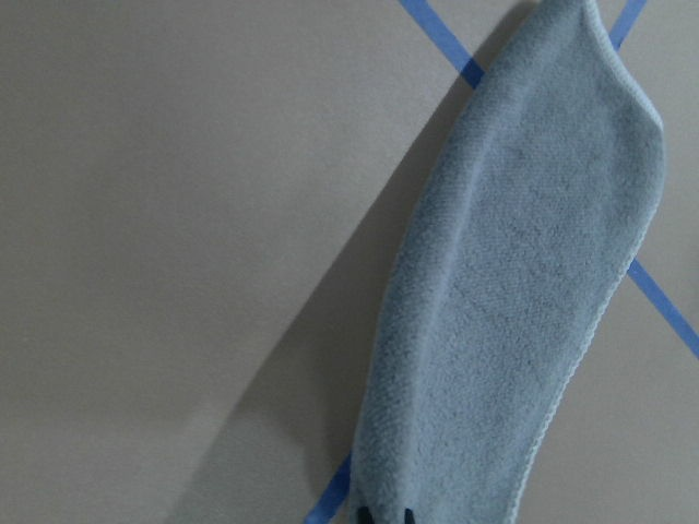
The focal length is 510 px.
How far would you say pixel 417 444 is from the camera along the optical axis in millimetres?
197

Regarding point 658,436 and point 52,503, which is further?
point 658,436

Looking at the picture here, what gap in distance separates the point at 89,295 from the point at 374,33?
140mm

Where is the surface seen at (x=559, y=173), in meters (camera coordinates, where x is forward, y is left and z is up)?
(0.234, -0.097, 0.042)

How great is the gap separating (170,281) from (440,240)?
0.331ft

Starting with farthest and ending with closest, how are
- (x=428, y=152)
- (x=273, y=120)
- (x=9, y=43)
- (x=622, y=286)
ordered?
(x=622, y=286)
(x=428, y=152)
(x=273, y=120)
(x=9, y=43)

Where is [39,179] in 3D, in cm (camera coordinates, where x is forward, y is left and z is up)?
(15.1, 9.2, 2.5)

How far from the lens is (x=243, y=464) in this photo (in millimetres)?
177

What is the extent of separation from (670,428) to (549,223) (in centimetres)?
15.4

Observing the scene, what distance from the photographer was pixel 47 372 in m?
0.151

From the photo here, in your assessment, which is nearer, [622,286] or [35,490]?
[35,490]

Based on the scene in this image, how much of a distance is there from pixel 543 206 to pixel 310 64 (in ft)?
0.395

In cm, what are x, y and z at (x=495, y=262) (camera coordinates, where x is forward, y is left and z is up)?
(21.7, -6.2, 0.1)

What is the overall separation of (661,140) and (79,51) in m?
0.265

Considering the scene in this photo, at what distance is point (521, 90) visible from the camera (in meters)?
0.222

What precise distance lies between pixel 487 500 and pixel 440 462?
3.3 centimetres

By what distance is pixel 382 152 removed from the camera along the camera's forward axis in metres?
0.198

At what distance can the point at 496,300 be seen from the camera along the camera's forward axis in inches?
8.56

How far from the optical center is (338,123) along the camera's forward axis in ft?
0.625

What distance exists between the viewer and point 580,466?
0.837ft

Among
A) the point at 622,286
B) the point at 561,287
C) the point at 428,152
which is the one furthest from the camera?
the point at 622,286

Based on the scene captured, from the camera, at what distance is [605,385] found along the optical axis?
0.261 m
